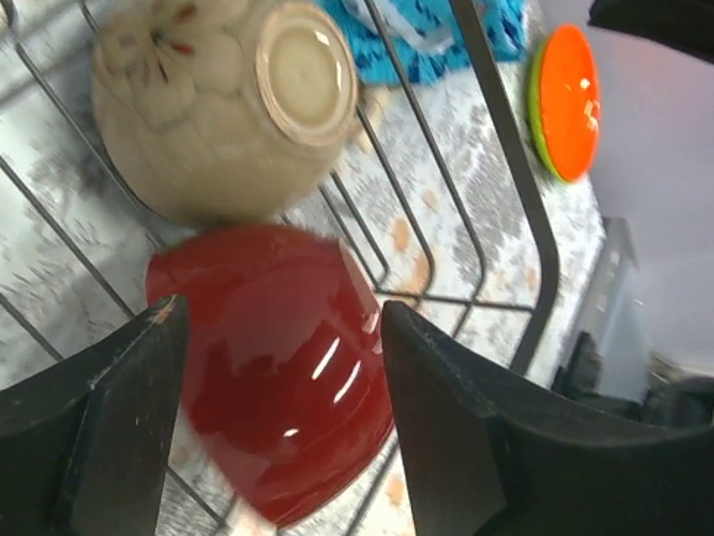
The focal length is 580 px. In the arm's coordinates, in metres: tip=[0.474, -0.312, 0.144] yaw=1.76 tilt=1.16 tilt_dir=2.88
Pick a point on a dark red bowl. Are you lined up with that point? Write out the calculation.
Dark red bowl: pixel (286, 390)
Going straight down, the gripper lands at: (206, 309)
Offset right in the image ≈ 0.016 m
Offset up in the image ≈ -0.023 m
Image right, in the arm's axes = (cos(yaw), sin(yaw)) = (cos(1.76), sin(1.76)) = (-0.188, 0.982)
Image up, in the arm's axes = (-sin(yaw), cos(yaw)) = (-0.982, -0.188)
Move = offset right × image right + offset up × image up = 0.016 × (-0.188, 0.982) + (-0.023) × (-0.982, -0.188) = (0.020, 0.020) m
Target = tip + move = (0.474, -0.312) + (0.020, 0.020) = (0.494, -0.292) m
Length of the move = √(0.020² + 0.020²) = 0.028 m
Lined up (within 0.02 m)? 0.028 ≥ 0.02, so no
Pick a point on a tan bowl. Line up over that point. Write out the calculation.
Tan bowl: pixel (227, 84)
Going straight down, the gripper lands at: (206, 309)
Offset right in the image ≈ 0.008 m
Offset up in the image ≈ 0.072 m
Image right, in the arm's axes = (cos(yaw), sin(yaw)) = (cos(1.76), sin(1.76)) = (-0.188, 0.982)
Image up, in the arm's axes = (-sin(yaw), cos(yaw)) = (-0.982, -0.188)
Move = offset right × image right + offset up × image up = 0.008 × (-0.188, 0.982) + 0.072 × (-0.982, -0.188) = (-0.072, -0.006) m
Target = tip + move = (0.474, -0.312) + (-0.072, -0.006) = (0.402, -0.318) m
Length of the move = √((-0.072)² + (-0.006)²) = 0.072 m
Lined up before moving (within 0.02 m)? 0.072 ≥ 0.02, so no
